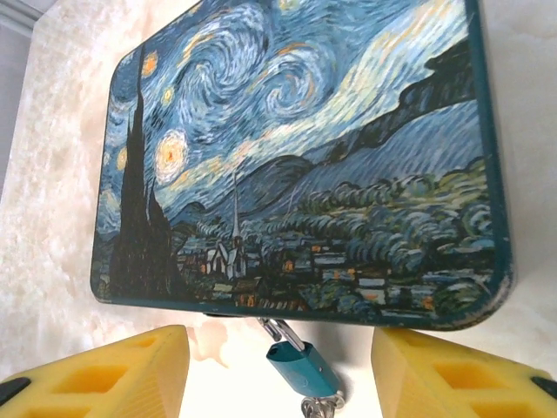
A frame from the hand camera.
(1) What advance is still needed to bring the fingertips level with the tiny metal padlock?
[A] 30 mm
[B] 52 mm
[C] 17 mm
[D] 10 mm
Solution: [A] 30 mm
(2) The tiny metal padlock: lateral and vertical shift needed to align the TCP?
[A] 9 mm right, 46 mm up
[B] 9 mm right, 46 mm down
Solution: [B] 9 mm right, 46 mm down
